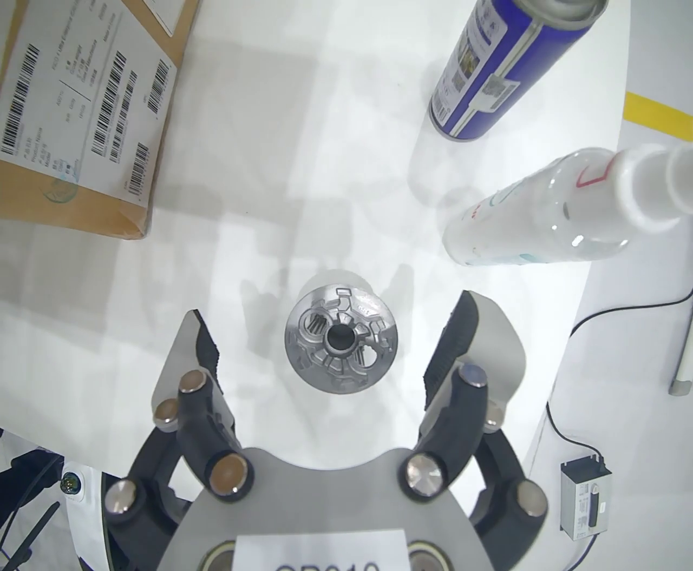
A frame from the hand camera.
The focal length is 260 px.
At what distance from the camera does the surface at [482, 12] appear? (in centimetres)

9.1 cm.

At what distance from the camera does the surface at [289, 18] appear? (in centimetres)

17.0 cm.

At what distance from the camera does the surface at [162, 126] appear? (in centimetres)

17.2 cm.

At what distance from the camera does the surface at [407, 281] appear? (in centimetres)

17.7 cm.

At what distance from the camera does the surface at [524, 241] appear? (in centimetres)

9.7 cm.

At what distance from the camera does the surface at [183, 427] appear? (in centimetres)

6.7 cm.

